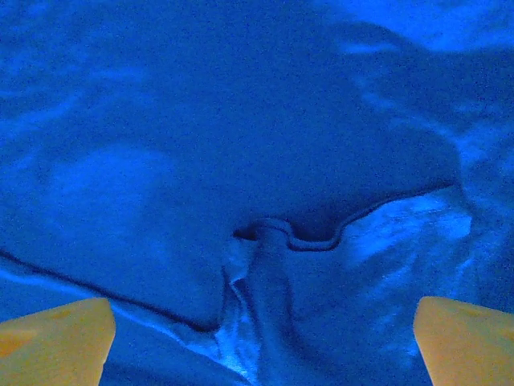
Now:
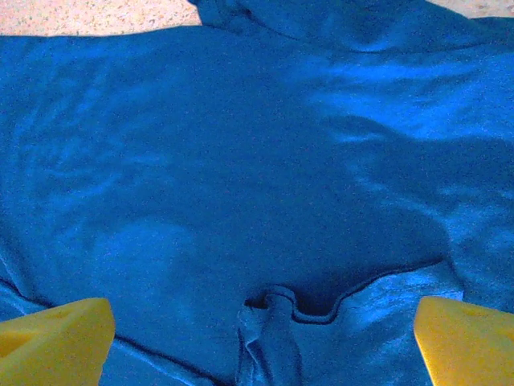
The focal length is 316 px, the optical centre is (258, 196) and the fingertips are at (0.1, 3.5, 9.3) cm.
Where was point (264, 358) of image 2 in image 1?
[251, 297]
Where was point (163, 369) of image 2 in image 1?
[133, 316]
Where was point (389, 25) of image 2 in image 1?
out of view
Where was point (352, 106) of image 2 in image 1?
[364, 11]
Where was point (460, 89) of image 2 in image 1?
out of view
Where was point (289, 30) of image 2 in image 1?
out of view
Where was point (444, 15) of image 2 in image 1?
out of view
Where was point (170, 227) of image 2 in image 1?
[145, 154]
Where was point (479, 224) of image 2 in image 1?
[494, 145]
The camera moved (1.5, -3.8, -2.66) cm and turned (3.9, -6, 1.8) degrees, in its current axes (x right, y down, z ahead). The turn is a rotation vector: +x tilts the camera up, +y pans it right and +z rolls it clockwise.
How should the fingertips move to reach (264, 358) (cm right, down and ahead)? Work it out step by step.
Same point in image 1: (251, 297)
Lens distortion: small
With the camera's turn undone = (251, 297) rotated by (-3.9, 6, -1.8) degrees = (288, 321)
Parallax in y = 321 - 358 = -37 px
Pixels from centre = 321 - 196 = 125 px
Depth = (focal length × move down - pixels from centre × move ahead) / parallax = (316 × (-3.8) - 125 × (-2.66)) / (-37) = (-1200.8 - (-332.5)) / (-37) = -868.3 / (-37) = 23.5 cm
Right of the camera ≈ 0.5 cm
Down from the camera ≈ 12.2 cm
From the fingertips = (right, down, depth) - fingertips = (0.5, 12.2, 23.5) - (0.1, 3.5, 9.3) = (0.4, 8.7, 14.2) cm
Between the fingers? no
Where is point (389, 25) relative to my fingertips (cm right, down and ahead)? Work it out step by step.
Same point in image 1: out of view, so can't triangulate
Depth ≈ 18.4 cm
Right of the camera ≈ 7.7 cm
Down from the camera ≈ -10.1 cm
From the fingertips = (right, down, depth) - fingertips = (7.7, -10.1, 18.4) - (0.1, 3.5, 9.3) = (7.6, -13.6, 9.1) cm
Between the fingers? no
